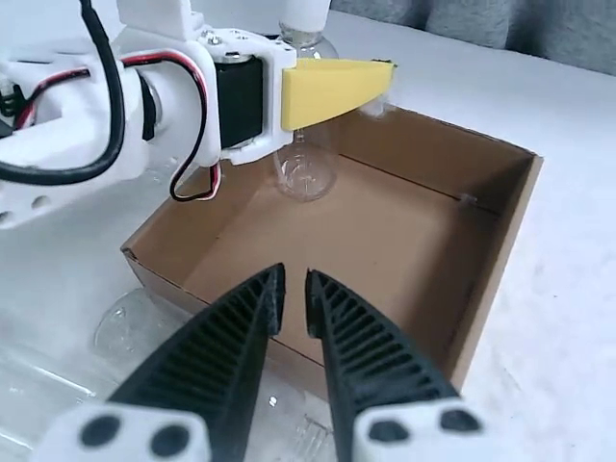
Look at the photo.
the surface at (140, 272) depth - 21.8 cm
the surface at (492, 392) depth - 21.4 cm
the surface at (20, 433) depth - 20.0 cm
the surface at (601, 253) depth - 26.7 cm
